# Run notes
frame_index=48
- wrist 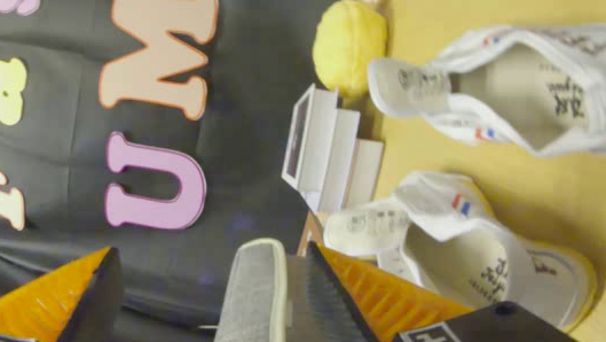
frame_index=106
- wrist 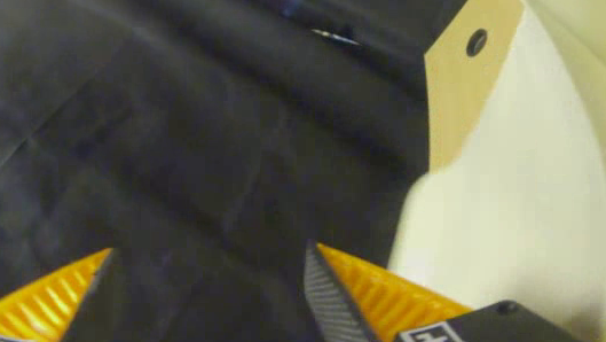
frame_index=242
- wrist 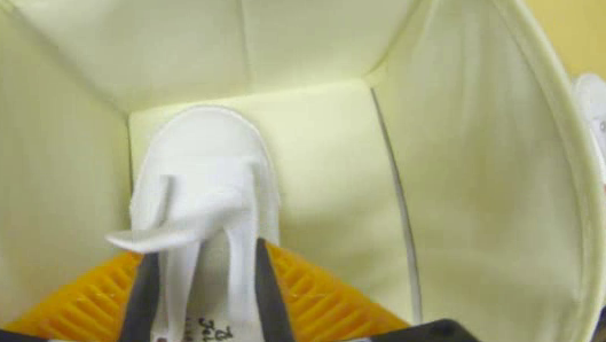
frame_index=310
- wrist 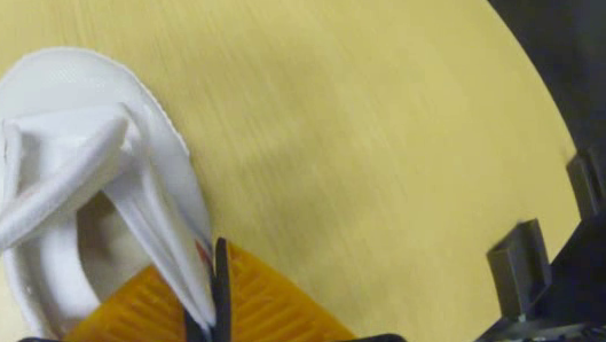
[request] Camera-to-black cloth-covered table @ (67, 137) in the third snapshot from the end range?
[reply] 50.8 cm
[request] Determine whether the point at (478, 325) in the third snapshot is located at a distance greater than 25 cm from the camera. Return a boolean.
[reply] false
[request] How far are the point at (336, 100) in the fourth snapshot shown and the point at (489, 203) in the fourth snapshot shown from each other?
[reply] 16.3 cm
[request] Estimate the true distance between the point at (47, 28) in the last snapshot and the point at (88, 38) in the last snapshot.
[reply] 3.1 cm
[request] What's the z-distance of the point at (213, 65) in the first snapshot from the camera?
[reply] 91.9 cm
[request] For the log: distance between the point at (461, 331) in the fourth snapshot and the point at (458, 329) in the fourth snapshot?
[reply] 0.8 cm
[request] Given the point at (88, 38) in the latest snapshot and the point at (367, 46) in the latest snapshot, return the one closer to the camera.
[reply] the point at (88, 38) in the latest snapshot
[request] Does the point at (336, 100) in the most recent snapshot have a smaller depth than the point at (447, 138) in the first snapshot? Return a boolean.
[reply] true
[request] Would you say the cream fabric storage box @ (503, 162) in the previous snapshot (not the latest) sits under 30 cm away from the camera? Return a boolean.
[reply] true
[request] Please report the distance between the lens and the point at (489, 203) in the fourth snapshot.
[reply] 28.4 cm
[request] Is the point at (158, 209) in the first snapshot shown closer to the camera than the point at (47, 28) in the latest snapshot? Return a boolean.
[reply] false
